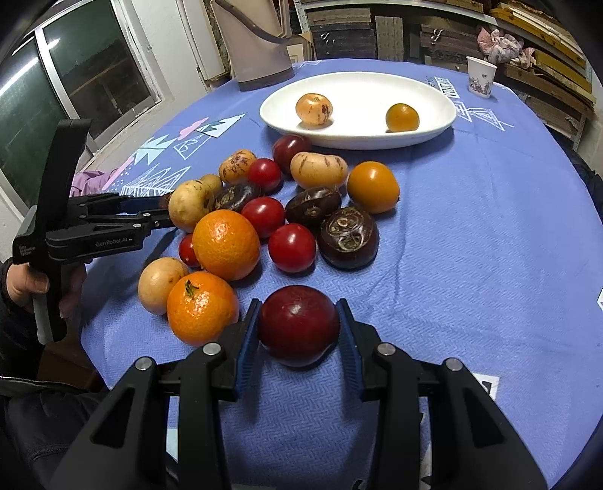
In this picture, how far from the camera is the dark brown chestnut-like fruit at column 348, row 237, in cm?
About 13.7 centimeters from the camera.
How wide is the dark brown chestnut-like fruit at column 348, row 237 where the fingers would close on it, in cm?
I'd estimate 3.8 centimeters.
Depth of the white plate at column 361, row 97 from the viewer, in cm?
Approximately 29.8 centimeters.
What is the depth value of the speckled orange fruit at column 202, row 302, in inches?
Its depth is about 4.5 inches.
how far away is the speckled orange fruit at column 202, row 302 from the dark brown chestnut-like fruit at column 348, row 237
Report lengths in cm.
I'd say 9.2 centimeters.
